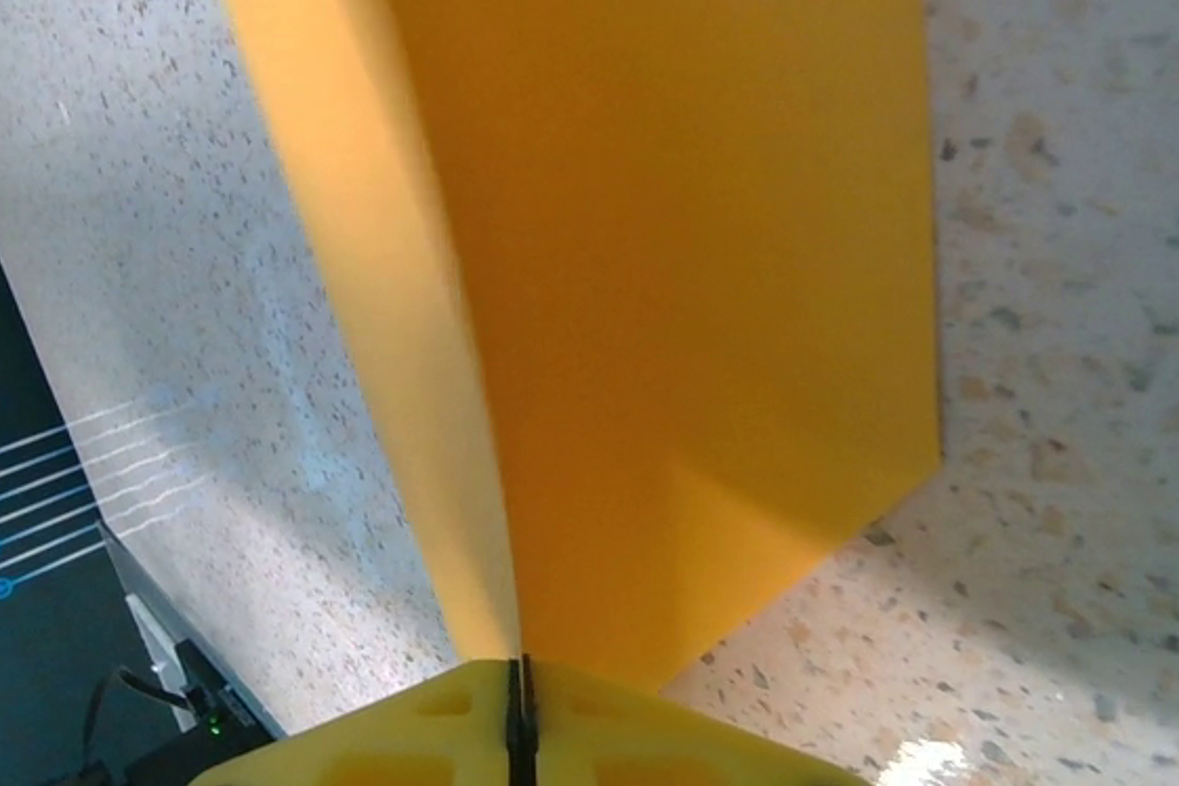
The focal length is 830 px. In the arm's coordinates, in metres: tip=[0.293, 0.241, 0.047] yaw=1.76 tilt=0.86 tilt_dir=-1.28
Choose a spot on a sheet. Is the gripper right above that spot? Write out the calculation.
Sheet: at (675, 198)
Spot straight below the gripper: (736, 545)
Offset right in the picture ≈ 0.000 m
Offset up in the picture ≈ 0.055 m
Picture right, in the arm's axes = (cos(yaw), sin(yaw)) = (cos(1.76), sin(1.76)) = (-0.188, 0.982)
Picture up, in the arm's axes = (-sin(yaw), cos(yaw)) = (-0.982, -0.188)
Move = offset right · picture right + offset up · picture up = 0.000 · (-0.188, 0.982) + 0.055 · (-0.982, -0.188) = (-0.054, -0.010) m
New position = tip + move = (0.293, 0.241) + (-0.054, -0.010) = (0.239, 0.231) m
Distance to move = √((-0.054)² + (-0.010)²) = 0.055 m
Lined up (within 0.02 m)? 0.055 ≥ 0.02, so no
